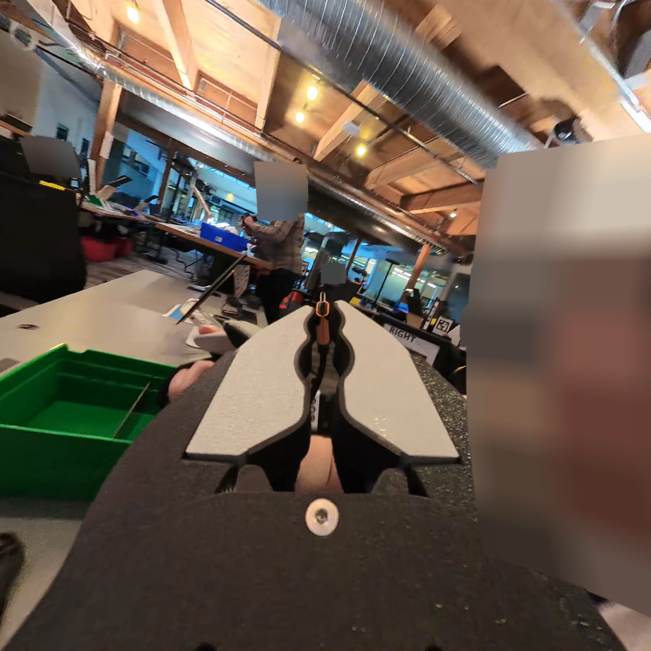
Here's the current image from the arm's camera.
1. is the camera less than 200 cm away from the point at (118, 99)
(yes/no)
no
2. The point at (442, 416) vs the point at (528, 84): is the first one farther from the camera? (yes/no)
no
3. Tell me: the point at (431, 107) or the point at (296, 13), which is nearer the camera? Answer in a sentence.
The point at (296, 13) is the nearer one.
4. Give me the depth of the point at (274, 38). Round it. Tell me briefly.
Around 283 cm.
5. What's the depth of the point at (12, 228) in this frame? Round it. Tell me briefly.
Looks like 102 cm.
